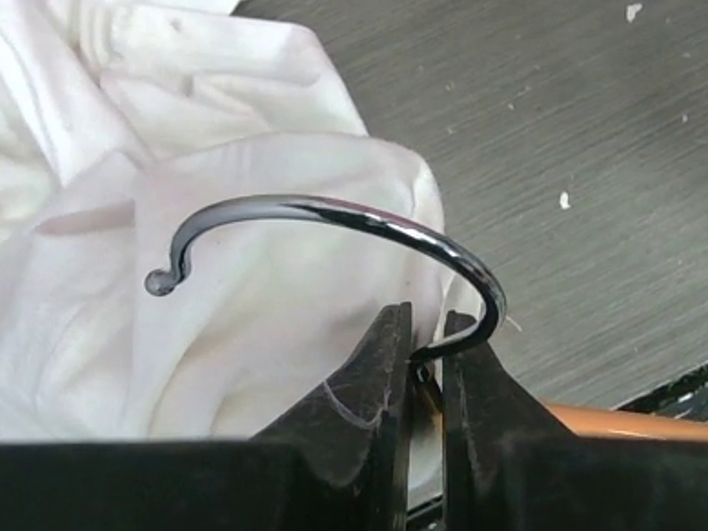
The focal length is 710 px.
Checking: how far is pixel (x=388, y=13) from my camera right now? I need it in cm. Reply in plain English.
The distance between the lens and pixel (x=388, y=13) is 36.3 cm.
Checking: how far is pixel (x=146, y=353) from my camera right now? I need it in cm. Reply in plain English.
The distance between the lens and pixel (x=146, y=353) is 16.7 cm.
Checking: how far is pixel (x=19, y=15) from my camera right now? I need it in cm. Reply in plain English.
The distance between the lens and pixel (x=19, y=15) is 32.7 cm.
